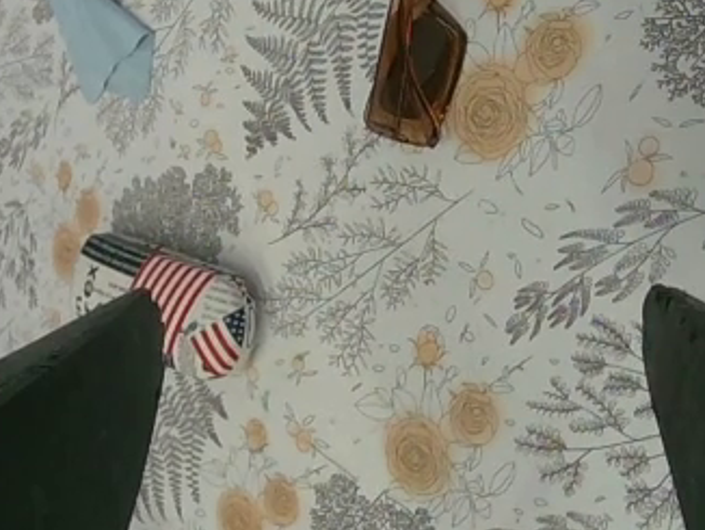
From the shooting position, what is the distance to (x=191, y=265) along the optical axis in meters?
0.492

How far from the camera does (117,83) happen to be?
0.569m

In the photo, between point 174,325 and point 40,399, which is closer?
point 40,399

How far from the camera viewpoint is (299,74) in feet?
1.503

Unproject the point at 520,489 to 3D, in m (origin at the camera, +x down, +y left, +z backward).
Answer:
(0.101, -0.076, -0.386)

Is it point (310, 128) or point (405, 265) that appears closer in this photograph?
point (405, 265)

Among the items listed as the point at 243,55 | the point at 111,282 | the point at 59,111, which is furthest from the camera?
the point at 59,111

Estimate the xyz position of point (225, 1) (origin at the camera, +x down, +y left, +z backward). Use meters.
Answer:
(-0.155, 0.074, -0.493)

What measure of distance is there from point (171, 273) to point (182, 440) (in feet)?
0.389

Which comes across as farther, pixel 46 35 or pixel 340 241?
pixel 46 35

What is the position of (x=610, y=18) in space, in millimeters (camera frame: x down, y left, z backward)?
(-102, -107, -338)

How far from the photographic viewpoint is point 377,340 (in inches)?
17.14

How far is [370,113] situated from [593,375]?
0.160 metres

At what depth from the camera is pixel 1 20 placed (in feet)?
2.194

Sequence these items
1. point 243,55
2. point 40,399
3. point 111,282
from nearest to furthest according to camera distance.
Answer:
1. point 40,399
2. point 243,55
3. point 111,282

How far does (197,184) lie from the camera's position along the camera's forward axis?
521 millimetres

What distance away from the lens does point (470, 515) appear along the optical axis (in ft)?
1.330

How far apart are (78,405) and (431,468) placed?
323 mm

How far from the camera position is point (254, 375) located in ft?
1.639

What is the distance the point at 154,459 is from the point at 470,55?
0.341m

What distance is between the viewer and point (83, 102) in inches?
23.58

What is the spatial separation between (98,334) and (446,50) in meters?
0.296

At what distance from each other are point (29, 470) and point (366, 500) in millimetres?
363
